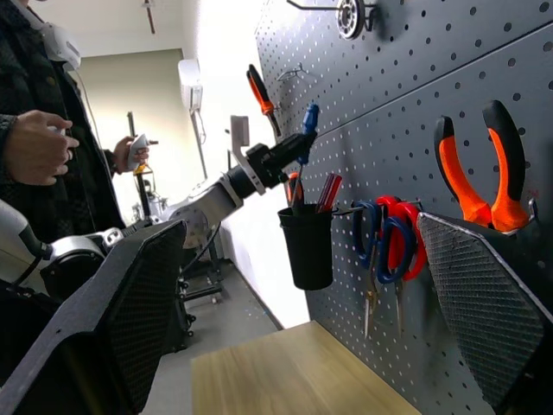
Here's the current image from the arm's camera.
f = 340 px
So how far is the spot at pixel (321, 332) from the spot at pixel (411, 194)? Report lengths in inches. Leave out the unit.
17.9
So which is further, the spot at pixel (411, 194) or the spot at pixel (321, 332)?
spot at pixel (321, 332)
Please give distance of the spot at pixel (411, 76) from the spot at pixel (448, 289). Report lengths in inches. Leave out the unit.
12.5
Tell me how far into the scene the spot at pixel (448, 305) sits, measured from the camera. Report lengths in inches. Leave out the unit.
3.5
